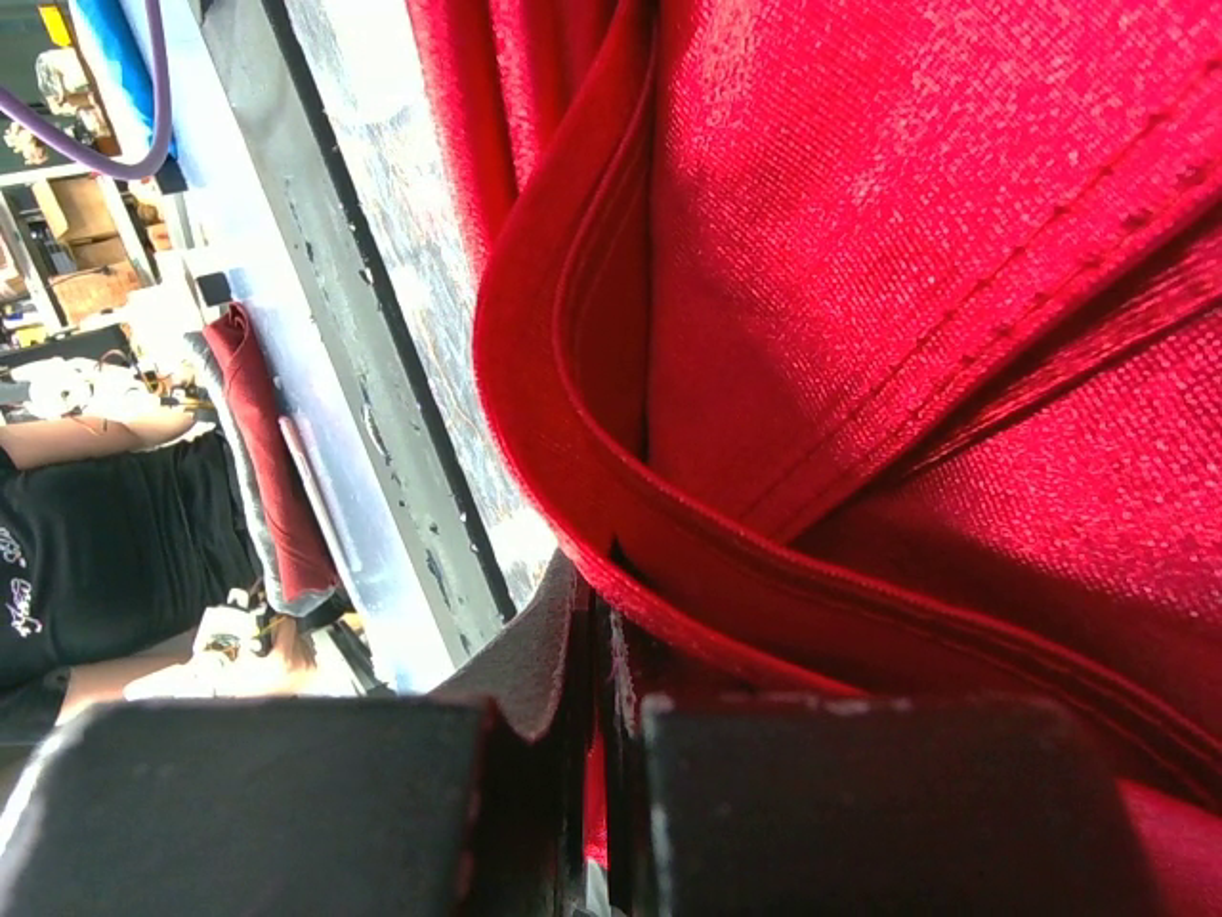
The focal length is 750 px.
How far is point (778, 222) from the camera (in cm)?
8.0
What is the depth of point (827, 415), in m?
0.08
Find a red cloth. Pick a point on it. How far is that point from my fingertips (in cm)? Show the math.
Where the fingertips would meet: at (597, 565), depth ≈ 14.9 cm
Red cloth: at (308, 572), depth ≈ 65.5 cm
Ahead = object depth − fingertip depth = 65.5 − 14.9 = 50.6 cm
Right of the fingertips ≈ -26.1 cm
Down from the fingertips ≈ 7.7 cm
Straight-line distance = √(ahead² + right² + down²) = √(50.6² + (-26.1)² + 7.7²) = 57.5 cm
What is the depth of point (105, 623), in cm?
88.5
